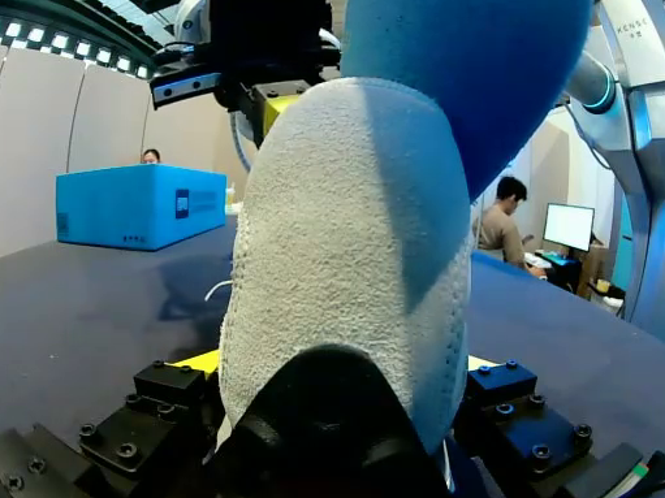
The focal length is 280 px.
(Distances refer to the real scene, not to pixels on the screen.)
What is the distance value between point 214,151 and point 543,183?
131.76 inches

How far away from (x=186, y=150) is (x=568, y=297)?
9.393 feet

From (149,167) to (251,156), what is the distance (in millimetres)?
2342

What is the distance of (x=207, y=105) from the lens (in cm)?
233.6

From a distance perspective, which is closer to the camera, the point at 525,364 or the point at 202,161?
the point at 525,364

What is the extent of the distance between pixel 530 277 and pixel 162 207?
621 mm

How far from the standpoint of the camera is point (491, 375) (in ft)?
0.221

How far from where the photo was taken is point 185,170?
460 mm

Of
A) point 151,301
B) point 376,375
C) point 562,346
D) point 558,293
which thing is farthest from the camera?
point 558,293

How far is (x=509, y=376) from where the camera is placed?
0.207 feet

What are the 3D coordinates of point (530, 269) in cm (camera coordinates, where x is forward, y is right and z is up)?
(158.3, 140.0, -15.2)

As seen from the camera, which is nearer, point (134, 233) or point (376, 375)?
point (376, 375)

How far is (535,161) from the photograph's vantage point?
1.994m

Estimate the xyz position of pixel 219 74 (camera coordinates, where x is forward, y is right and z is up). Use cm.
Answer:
(11.5, -6.0, 9.1)

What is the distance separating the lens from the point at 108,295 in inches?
7.86

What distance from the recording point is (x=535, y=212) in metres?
2.088

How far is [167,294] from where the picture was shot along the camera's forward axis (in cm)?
23.1

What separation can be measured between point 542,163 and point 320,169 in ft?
9.631

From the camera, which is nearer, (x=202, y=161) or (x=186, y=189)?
(x=186, y=189)

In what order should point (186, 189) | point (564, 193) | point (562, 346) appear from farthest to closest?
point (564, 193) → point (186, 189) → point (562, 346)

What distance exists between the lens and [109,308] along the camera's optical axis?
0.178 metres

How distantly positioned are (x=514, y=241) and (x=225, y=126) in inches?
108.56

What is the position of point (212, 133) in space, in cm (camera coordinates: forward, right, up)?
(247.5, -124.2, 119.2)
